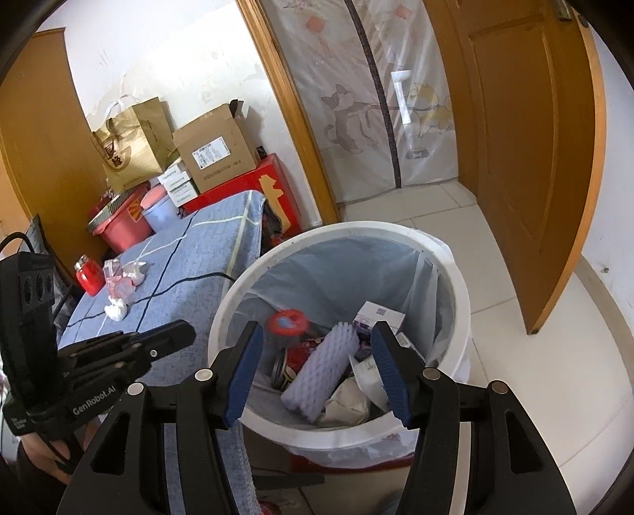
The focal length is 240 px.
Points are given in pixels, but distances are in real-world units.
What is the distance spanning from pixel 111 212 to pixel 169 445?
3.109 ft

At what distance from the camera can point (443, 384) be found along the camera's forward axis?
0.068 metres

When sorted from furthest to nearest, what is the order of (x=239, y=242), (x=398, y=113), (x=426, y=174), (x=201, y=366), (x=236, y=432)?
(x=426, y=174) → (x=398, y=113) → (x=239, y=242) → (x=201, y=366) → (x=236, y=432)

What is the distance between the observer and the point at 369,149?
1.154 m

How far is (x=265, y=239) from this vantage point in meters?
0.466

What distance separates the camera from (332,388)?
214mm

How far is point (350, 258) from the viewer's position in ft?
0.982

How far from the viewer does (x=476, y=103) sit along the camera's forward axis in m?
0.668

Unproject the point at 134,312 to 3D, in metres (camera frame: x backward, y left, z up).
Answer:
(-0.311, 0.290, -0.074)

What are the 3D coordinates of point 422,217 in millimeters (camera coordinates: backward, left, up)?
(-1090, -528, 240)

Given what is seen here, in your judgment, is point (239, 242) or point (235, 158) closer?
point (239, 242)

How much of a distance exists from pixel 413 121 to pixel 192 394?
4.479ft

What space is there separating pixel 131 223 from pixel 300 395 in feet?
3.355

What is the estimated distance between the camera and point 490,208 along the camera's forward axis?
0.831 meters

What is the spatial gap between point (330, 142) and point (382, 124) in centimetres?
29.0

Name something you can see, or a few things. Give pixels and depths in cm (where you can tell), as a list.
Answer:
- open wooden door [527,159]
- red jar [89,273]
- blue checked tablecloth [206,254]: 35.0 cm
- red lid [287,323]: 27.8 cm
- white bin [460,285]: 17.2 cm
- paper bag [131,151]: 62.7 cm

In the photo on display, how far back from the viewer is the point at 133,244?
2.718 feet

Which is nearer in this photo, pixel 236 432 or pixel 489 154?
pixel 236 432
